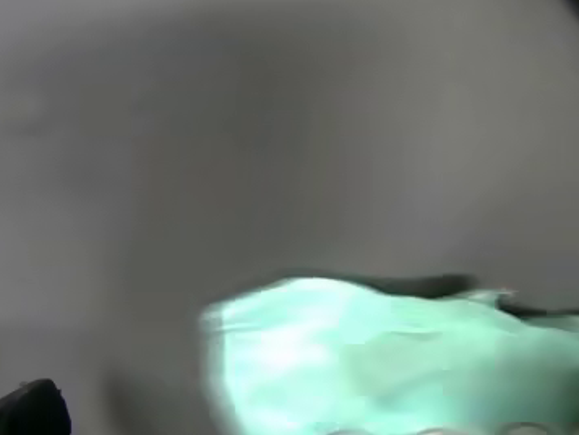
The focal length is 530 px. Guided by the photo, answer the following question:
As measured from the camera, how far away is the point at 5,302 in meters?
0.112

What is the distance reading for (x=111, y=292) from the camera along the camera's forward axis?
0.109m

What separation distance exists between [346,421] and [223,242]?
4.1cm

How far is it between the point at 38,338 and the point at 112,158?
0.042 meters

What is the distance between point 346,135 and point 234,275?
35mm

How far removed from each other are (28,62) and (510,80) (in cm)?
8.6

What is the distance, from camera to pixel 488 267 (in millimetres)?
100

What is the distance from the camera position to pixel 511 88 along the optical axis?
0.091m

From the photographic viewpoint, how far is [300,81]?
0.310 feet

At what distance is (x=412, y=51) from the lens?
0.091m

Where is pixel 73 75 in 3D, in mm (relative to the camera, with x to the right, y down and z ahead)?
(-38, -25, 98)

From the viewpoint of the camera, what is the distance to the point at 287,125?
9.7cm

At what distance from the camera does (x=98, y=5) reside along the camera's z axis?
0.310 ft

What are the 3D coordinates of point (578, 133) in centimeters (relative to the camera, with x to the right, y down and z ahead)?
(5.3, -1.5, 9.2)
